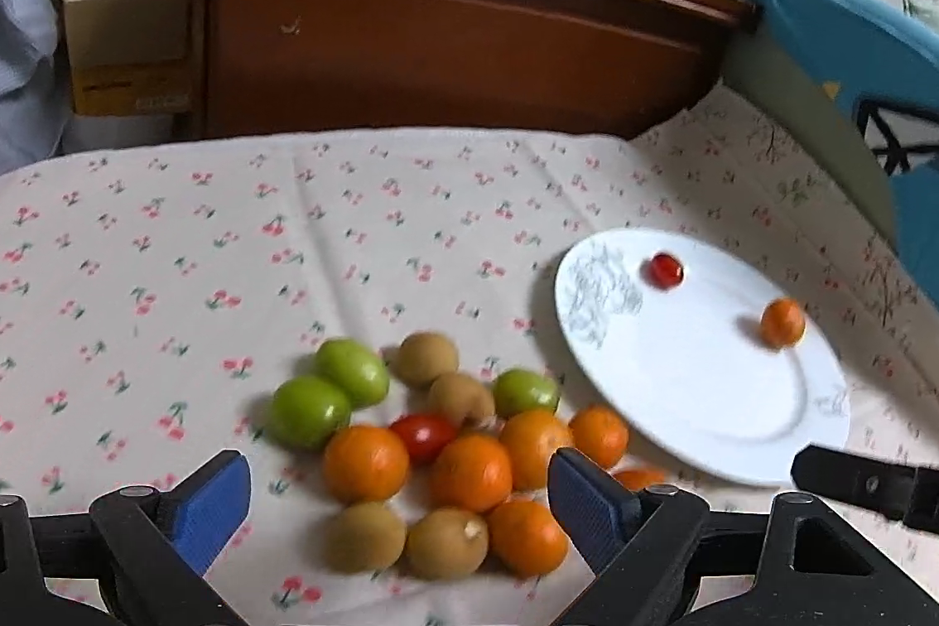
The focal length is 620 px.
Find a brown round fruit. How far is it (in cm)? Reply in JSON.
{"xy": [447, 544], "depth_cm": 20.5}
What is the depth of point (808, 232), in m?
0.399
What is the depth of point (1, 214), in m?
0.318
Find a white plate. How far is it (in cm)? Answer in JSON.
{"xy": [677, 361], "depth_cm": 32.5}
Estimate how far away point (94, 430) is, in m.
0.237
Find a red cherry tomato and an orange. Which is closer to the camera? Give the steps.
Red cherry tomato: pixel (424, 435), depth ≈ 24.6 cm
Orange: pixel (364, 465), depth ≈ 22.1 cm
Comparison: 22.1 < 24.6
Answer: orange
